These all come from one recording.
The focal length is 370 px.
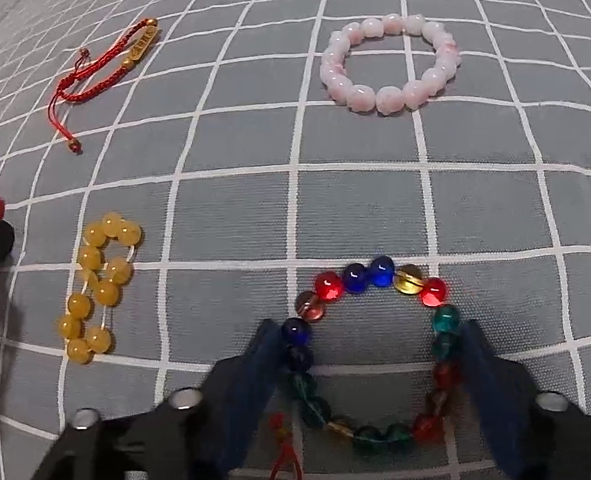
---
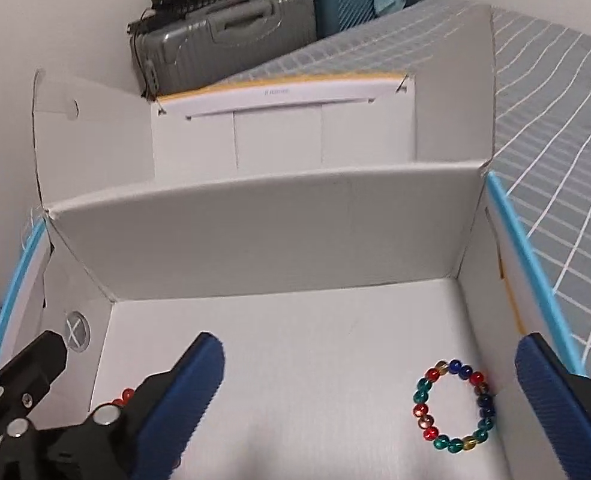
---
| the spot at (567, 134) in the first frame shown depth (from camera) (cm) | 12.8 |
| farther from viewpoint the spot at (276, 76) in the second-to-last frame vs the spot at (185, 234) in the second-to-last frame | spot at (276, 76) in the second-to-last frame |
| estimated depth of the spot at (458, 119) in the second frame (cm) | 27.1 |
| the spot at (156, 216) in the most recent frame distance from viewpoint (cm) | 25.2 |
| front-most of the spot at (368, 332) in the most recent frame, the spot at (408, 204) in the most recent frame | spot at (408, 204) in the most recent frame |
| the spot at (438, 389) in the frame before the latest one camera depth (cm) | 10.4 |
